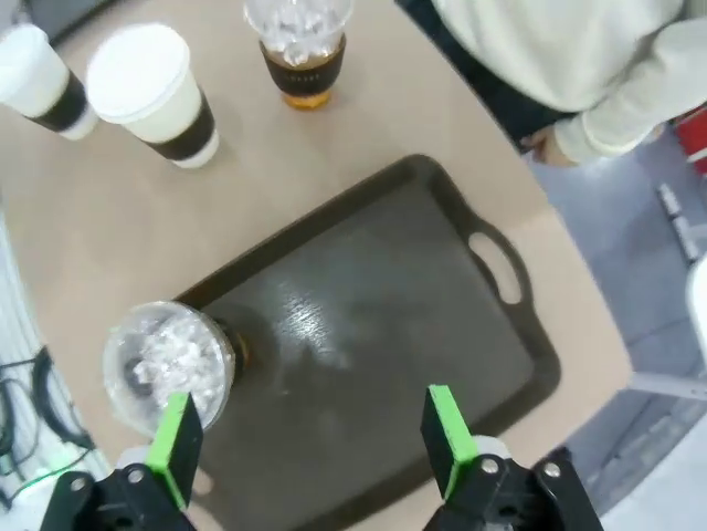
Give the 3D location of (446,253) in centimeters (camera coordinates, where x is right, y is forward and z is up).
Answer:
(9.4, 40.2, 2.1)

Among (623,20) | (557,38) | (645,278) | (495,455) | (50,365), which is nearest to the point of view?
(495,455)

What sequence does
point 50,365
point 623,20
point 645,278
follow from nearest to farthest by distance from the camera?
point 623,20
point 50,365
point 645,278

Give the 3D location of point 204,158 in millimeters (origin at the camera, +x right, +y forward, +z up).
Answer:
(-159, 395, 123)

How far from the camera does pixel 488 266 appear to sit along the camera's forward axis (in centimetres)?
40.1

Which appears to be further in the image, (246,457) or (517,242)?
(517,242)

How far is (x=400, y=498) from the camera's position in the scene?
0.38m

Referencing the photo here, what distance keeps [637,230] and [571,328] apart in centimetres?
137.1

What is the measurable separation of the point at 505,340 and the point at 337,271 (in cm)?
18.9

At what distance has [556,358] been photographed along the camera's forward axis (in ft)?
1.22

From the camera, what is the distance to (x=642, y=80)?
33.4cm

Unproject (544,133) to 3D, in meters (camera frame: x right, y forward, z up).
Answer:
(0.323, 0.601, 0.241)

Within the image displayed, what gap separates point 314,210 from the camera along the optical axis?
0.37 meters

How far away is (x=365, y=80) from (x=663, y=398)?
181.4 cm

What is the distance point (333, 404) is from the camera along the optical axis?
1.262 feet

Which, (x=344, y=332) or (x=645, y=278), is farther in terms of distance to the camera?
(x=645, y=278)

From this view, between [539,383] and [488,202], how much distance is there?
0.20 metres

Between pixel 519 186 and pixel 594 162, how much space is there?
51.51 inches

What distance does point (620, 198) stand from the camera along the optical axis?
1.38m

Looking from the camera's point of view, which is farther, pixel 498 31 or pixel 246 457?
pixel 498 31

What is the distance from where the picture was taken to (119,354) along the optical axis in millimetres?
233

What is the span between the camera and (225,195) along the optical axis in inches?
15.84

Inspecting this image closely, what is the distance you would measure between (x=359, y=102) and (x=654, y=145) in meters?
1.75
